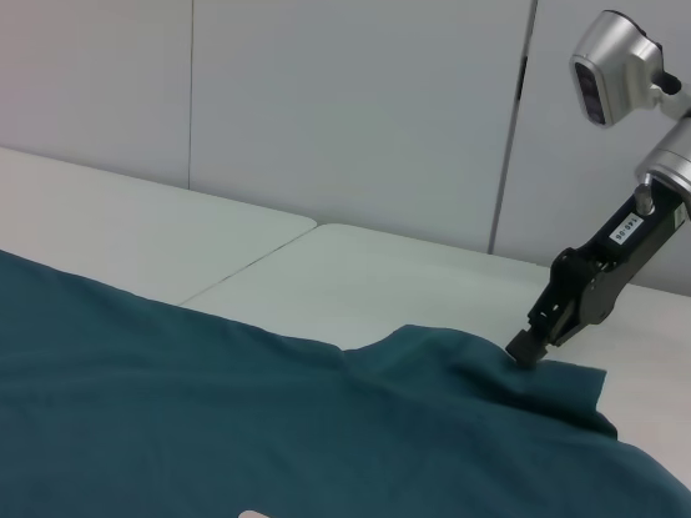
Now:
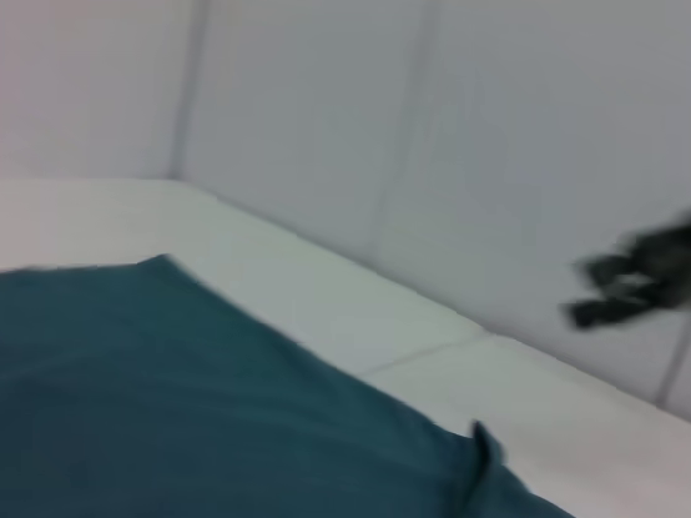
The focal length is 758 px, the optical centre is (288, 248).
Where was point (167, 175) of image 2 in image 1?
out of view
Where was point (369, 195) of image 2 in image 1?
[170, 110]
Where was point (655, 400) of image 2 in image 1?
[486, 248]
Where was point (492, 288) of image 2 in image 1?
[315, 179]
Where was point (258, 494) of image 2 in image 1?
[72, 467]
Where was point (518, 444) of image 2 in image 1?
[360, 328]
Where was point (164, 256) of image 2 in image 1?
out of view
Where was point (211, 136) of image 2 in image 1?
out of view
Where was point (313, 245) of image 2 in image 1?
[126, 177]
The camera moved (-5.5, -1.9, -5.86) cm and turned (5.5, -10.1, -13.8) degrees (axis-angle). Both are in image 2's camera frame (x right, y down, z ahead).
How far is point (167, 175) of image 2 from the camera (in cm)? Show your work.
In image 1: out of view, so can't triangulate
Estimated depth ≈ 124.4 cm
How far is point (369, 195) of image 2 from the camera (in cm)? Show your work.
In image 1: (170, 110)
Lens distortion: small
With the camera's turn undone = (170, 110) rotated by (-5.5, 10.1, 13.8) degrees = (331, 177)
Disparity in x = 331 - 369 = -38 px
Pixels from centre = 331 - 288 = 43 px
Depth = (focal length × move right - pixels from centre × move ahead) / disparity = (758 × (-5.5) - 43 × (-5.86)) / (-38) = (-4169 - (-251.98)) / (-38) = -3917.02 / (-38) = 103.1 cm
